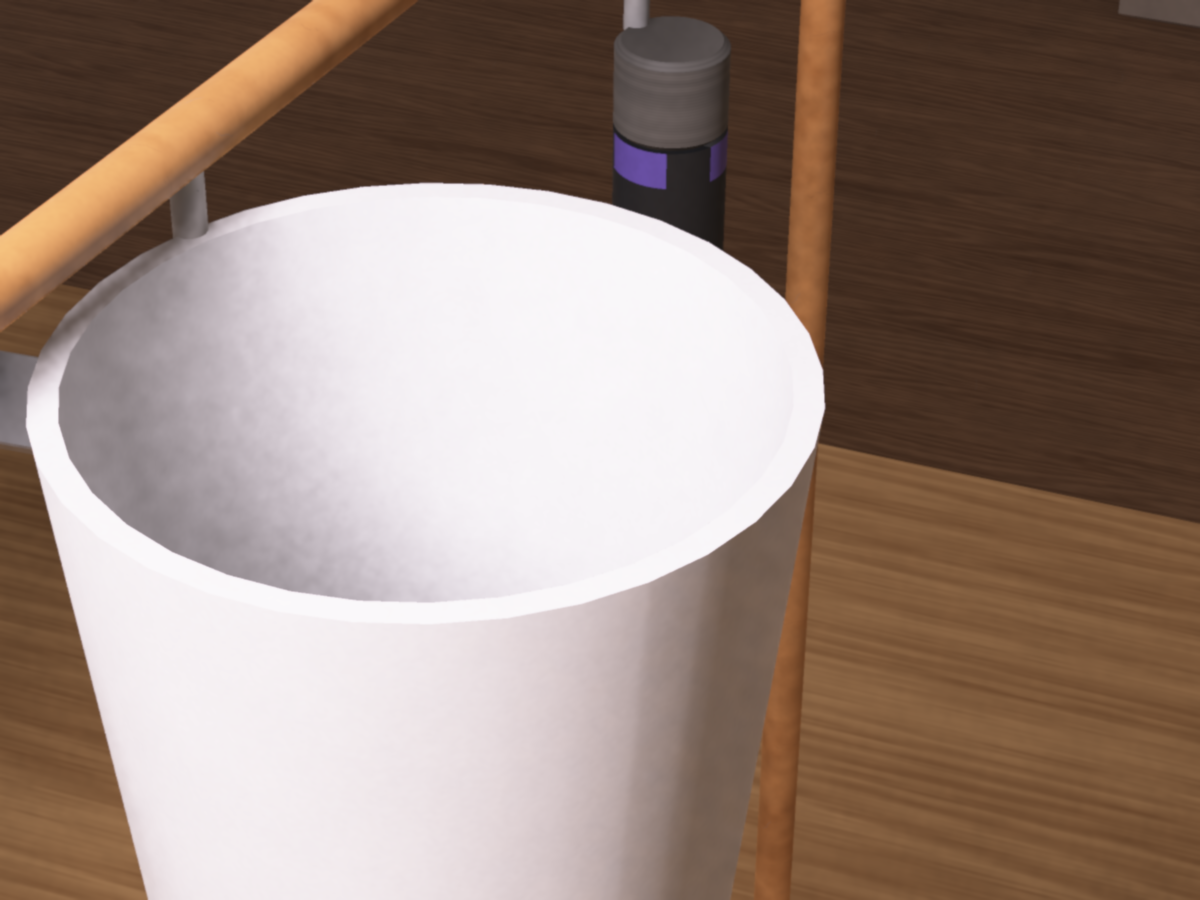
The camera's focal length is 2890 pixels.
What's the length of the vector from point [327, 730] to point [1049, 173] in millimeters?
~2502 mm
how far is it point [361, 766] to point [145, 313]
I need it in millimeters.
~63 mm
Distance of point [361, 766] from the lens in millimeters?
~266 mm
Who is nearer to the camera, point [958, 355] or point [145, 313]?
point [145, 313]
